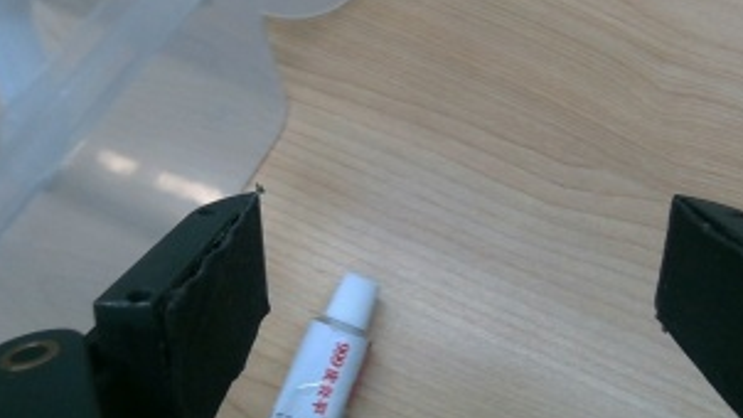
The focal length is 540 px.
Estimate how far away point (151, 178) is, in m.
0.208
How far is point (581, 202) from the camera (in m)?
0.208
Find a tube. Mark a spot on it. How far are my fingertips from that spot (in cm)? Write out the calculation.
Where the fingertips would meet: pixel (457, 220), depth ≈ 11.2 cm
Tube: pixel (313, 399), depth ≈ 16.1 cm
Forward = object depth − fingertip depth = 16.1 − 11.2 = 4.9 cm
Right of the fingertips ≈ -3.9 cm
Down from the fingertips ≈ 5.7 cm
Distance = √(forward² + right² + down²) = √(4.9² + (-3.9)² + 5.7²) = 8.5 cm
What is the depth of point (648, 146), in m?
0.218
